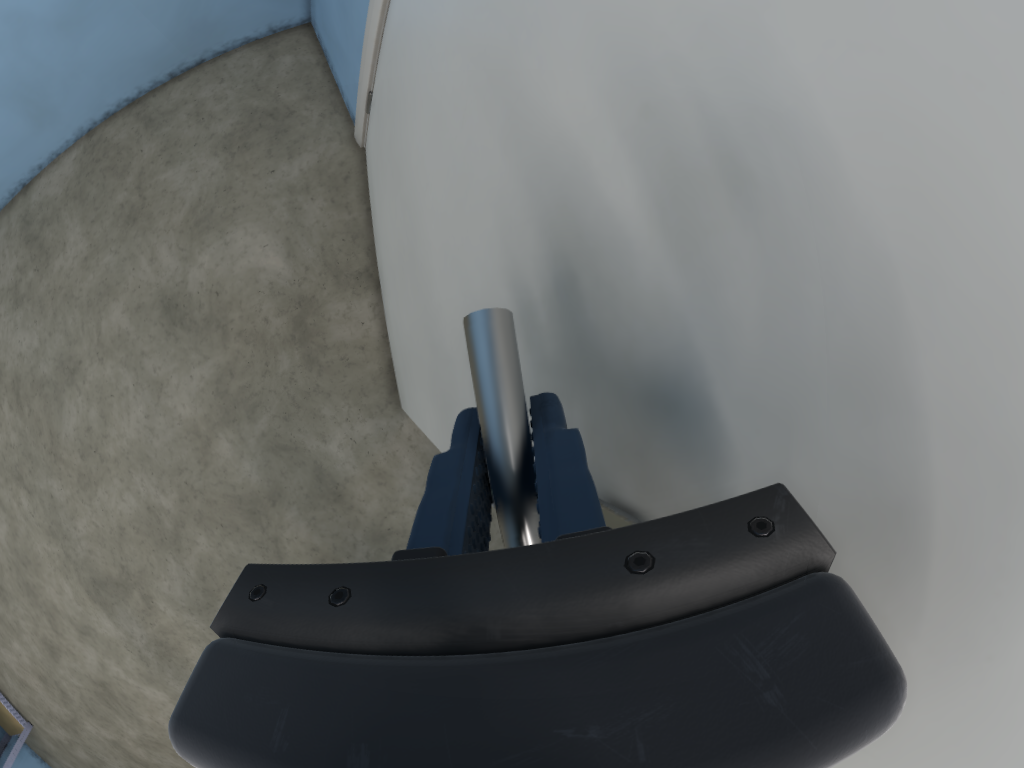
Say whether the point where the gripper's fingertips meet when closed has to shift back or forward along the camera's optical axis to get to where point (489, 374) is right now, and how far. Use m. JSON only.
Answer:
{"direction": "back", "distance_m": 0.030}

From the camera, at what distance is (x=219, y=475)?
0.903 m

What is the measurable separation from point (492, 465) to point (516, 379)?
2.7 cm

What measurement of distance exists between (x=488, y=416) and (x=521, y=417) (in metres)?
0.010

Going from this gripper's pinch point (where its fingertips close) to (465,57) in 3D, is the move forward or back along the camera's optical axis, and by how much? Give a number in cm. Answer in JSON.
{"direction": "forward", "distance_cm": 7.3}

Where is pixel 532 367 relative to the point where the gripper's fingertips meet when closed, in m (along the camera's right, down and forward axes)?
(0.012, -0.025, 0.082)

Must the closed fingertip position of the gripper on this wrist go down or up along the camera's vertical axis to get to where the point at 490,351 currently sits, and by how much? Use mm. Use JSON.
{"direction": "up", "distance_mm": 25}

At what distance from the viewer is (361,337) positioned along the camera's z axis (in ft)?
3.420

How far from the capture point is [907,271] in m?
0.051

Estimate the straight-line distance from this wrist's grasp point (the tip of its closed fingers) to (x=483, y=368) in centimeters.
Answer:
3.6

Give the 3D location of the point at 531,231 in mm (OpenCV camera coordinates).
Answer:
(10, -80, 200)

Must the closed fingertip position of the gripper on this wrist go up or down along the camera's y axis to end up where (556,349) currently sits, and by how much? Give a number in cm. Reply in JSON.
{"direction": "up", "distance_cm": 3.2}

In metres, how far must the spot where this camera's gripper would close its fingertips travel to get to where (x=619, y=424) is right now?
0.047

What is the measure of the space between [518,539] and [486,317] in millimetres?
70

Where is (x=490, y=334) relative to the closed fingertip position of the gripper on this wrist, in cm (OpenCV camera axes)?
(-0.7, -3.0, -2.8)

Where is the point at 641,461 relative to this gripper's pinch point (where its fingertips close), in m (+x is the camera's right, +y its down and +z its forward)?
(0.052, 0.016, 0.002)

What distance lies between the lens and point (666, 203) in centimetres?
11.3

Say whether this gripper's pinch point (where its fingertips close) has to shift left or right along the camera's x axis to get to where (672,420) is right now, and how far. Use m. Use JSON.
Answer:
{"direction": "right", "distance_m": 0.056}

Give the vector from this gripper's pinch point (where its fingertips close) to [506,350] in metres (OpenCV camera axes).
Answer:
(-0.002, -0.025, -0.028)

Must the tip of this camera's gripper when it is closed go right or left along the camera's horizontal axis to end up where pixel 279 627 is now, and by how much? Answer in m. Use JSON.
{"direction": "left", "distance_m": 0.040}
